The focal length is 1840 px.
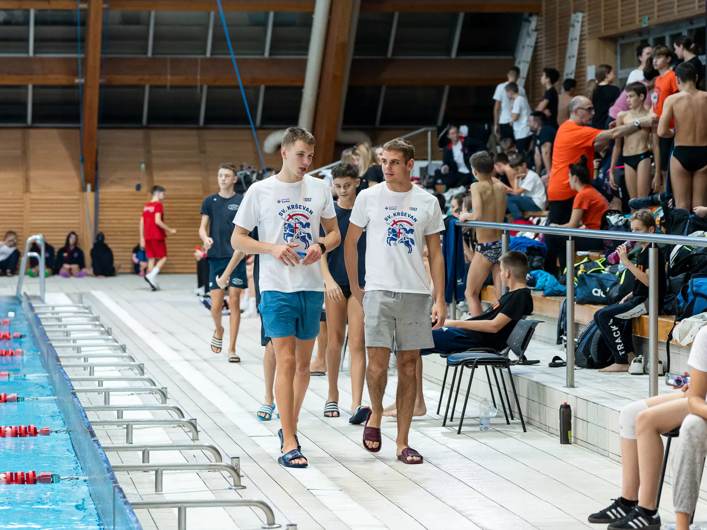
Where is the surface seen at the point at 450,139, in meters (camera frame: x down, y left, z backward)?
(-1.92, -1.48, -28.04)

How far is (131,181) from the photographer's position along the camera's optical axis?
36.2 metres

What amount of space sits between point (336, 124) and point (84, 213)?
6403 mm

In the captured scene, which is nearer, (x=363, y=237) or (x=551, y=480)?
(x=551, y=480)

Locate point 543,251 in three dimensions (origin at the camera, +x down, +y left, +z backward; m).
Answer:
(-0.12, -1.68, -16.26)

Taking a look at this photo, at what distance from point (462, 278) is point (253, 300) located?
8042 mm

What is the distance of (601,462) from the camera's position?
32.1ft

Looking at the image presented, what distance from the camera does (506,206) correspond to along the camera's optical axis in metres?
17.8

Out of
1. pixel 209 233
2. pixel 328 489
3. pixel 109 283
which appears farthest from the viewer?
pixel 109 283

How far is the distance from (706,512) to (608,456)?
75.8 inches

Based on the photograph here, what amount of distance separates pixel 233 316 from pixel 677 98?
4.34 metres

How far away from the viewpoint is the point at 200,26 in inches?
1352

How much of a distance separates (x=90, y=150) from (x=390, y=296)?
25.7 meters

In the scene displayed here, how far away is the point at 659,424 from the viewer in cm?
741

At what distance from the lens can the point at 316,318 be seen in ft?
32.0

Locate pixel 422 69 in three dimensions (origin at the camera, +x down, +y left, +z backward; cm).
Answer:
(-366, -130, -3436)

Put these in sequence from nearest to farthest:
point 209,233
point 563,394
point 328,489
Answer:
point 328,489 → point 563,394 → point 209,233

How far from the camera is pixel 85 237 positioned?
35.6 metres

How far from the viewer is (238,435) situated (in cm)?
1092

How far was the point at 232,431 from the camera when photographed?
11.1m

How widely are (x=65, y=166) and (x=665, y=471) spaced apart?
2859 cm

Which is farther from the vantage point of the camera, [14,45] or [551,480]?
[14,45]

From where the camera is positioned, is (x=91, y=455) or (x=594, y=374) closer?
(x=91, y=455)
